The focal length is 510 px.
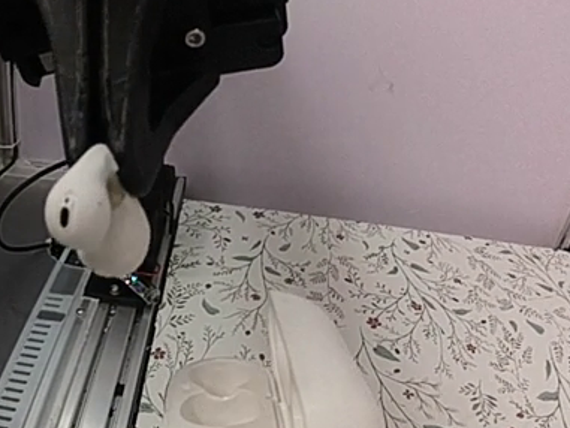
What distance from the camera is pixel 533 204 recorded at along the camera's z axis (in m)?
0.873

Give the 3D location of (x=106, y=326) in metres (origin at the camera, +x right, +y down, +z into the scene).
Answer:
(-0.182, 0.117, 0.495)

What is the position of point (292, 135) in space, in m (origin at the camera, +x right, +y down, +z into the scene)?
(0.012, -0.121, 0.781)

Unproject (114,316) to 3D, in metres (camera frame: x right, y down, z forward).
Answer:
(-0.179, 0.109, 0.511)

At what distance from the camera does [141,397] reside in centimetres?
43.0

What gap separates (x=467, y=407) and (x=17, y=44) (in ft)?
1.689

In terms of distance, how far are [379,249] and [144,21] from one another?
65.7 cm

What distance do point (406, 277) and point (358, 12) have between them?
1.235ft

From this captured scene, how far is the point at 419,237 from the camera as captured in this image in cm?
78.3

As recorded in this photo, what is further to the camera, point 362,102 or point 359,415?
point 362,102

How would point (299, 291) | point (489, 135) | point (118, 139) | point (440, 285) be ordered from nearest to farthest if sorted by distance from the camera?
point (118, 139) → point (299, 291) → point (440, 285) → point (489, 135)

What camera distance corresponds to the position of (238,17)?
159mm

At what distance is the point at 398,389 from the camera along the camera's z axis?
0.499 metres

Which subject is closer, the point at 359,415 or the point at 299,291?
the point at 359,415

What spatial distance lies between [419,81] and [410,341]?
0.395 meters

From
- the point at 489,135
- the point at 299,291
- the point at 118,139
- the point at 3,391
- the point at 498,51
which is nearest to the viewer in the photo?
the point at 118,139

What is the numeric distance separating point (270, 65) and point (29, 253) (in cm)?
51.0

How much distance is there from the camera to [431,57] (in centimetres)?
72.9

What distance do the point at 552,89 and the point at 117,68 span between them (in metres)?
0.839

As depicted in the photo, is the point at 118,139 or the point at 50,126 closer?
the point at 118,139

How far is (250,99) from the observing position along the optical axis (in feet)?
2.455

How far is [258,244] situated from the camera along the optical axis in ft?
2.239

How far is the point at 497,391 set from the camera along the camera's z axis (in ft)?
1.704
